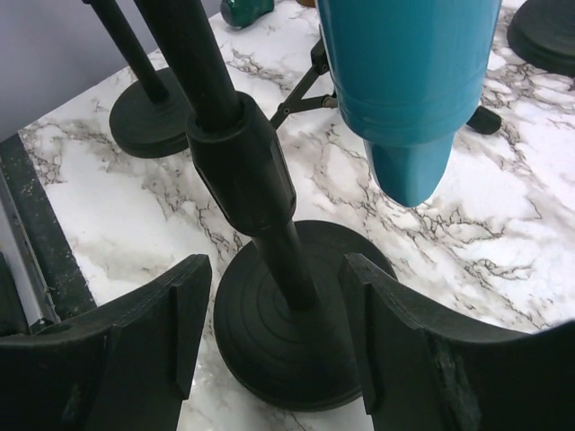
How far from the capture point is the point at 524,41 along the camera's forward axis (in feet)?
0.94

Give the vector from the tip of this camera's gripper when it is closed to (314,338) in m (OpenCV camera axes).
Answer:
(0.019, 0.044, 0.035)

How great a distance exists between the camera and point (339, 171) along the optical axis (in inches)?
10.26

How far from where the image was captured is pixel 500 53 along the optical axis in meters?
0.30

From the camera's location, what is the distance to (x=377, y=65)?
0.06 meters

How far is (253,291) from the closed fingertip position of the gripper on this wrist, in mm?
61

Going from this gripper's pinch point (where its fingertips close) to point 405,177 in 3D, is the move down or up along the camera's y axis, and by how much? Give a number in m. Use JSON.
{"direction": "up", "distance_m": 0.030}

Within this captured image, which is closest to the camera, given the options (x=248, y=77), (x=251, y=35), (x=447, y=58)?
(x=447, y=58)

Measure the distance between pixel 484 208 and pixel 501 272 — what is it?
4.4 centimetres

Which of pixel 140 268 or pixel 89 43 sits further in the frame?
pixel 89 43

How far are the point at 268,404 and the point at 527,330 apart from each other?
0.14 metres

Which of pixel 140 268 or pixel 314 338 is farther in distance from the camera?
pixel 140 268

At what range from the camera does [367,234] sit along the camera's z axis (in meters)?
0.23

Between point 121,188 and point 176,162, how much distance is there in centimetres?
5.0

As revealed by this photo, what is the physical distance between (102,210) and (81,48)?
0.23 meters

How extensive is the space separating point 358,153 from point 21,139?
342 millimetres

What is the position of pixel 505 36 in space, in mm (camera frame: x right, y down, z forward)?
(190, -160, 307)

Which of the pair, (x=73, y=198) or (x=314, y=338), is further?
(x=73, y=198)

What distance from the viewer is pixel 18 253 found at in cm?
27.5

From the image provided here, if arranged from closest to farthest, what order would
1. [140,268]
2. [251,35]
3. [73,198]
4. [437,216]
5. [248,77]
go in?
[437,216]
[140,268]
[73,198]
[248,77]
[251,35]

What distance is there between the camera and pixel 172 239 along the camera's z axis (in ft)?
0.84

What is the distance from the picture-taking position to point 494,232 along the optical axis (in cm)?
21.4

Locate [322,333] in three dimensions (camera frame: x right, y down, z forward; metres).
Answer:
(0.017, 0.061, 0.185)

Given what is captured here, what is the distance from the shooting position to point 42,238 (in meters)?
0.28

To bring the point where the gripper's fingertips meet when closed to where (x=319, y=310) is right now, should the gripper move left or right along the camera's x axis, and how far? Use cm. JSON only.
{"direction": "right", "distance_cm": 2.2}

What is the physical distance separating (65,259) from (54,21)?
270 millimetres

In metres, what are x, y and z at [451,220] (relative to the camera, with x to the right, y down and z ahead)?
(0.103, 0.002, 0.224)
